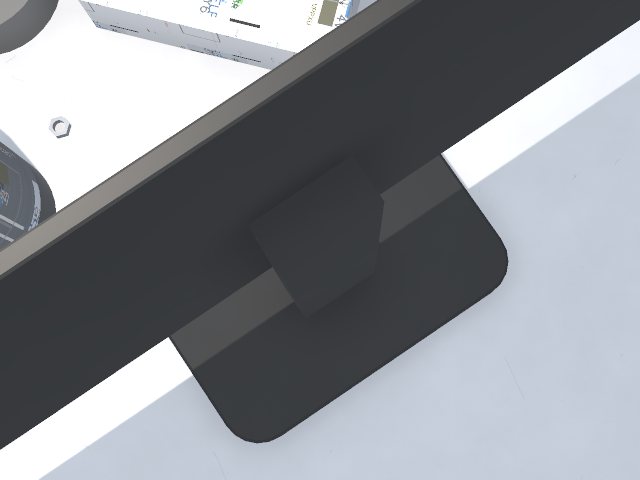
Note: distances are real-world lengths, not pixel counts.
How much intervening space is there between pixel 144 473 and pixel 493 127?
0.330 meters

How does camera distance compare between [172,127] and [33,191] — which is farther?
[172,127]

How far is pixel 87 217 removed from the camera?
35.8 cm

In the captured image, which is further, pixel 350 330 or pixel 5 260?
pixel 350 330

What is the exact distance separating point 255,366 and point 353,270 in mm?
123

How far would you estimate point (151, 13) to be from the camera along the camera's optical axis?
755 millimetres

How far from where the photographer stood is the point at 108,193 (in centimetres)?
35.9

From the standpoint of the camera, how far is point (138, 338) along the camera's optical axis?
61.0cm

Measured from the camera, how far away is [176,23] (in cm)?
75.5

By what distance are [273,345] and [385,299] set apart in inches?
3.15

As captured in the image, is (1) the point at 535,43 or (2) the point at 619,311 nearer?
(1) the point at 535,43

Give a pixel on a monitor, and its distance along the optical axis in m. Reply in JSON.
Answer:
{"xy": [299, 212], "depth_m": 0.509}

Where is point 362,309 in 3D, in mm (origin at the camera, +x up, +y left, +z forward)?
(-46, -28, 772)

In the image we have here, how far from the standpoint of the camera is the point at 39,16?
79.9 centimetres

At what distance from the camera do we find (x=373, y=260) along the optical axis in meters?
0.703

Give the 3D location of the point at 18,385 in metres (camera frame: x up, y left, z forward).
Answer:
(-0.065, 0.136, 0.525)

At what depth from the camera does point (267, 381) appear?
767 millimetres

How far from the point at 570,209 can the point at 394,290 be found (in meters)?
0.132
